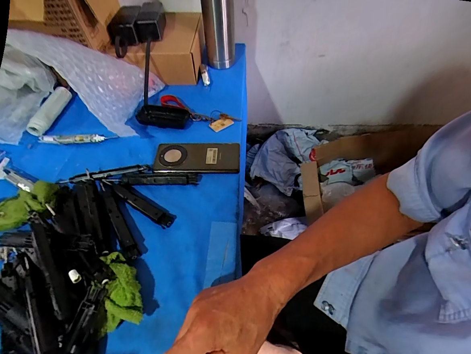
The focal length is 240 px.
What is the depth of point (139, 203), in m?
0.402
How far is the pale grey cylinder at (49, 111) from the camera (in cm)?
54.9
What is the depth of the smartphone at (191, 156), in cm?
47.0
